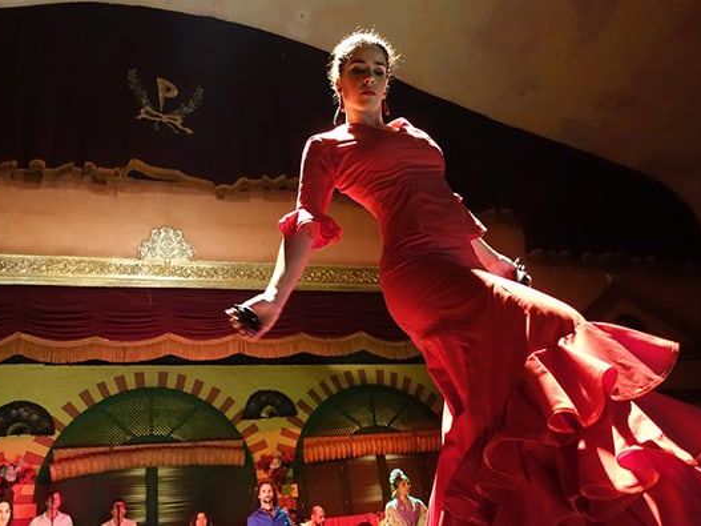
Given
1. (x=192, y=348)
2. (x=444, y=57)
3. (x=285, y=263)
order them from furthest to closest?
(x=444, y=57) > (x=192, y=348) > (x=285, y=263)

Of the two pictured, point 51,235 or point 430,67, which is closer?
point 51,235

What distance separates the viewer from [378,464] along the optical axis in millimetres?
4744

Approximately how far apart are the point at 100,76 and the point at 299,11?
1.50 metres

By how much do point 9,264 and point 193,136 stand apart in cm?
139

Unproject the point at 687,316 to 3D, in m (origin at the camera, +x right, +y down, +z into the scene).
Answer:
(2.61, 0.41, 4.99)

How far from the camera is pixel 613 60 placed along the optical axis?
4.32 metres

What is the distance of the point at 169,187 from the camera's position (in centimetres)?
430

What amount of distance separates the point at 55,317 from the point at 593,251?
144 inches

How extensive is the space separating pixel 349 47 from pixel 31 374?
3977 mm

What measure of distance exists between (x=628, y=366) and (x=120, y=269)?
11.7 feet

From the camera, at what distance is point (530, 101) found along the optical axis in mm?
4725

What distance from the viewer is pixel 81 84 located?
4.11m

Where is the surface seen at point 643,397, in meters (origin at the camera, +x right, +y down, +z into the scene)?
(0.45, 0.21, 0.99)

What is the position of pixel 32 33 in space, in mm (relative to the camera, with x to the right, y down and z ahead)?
(-2203, -1585, 4262)

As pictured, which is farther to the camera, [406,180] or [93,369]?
[93,369]

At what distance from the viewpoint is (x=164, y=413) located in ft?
14.9

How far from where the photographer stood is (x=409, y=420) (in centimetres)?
499

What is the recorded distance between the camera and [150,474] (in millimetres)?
4350

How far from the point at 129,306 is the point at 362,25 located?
2526mm

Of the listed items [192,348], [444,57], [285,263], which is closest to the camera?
[285,263]

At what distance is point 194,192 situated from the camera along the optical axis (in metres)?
4.36
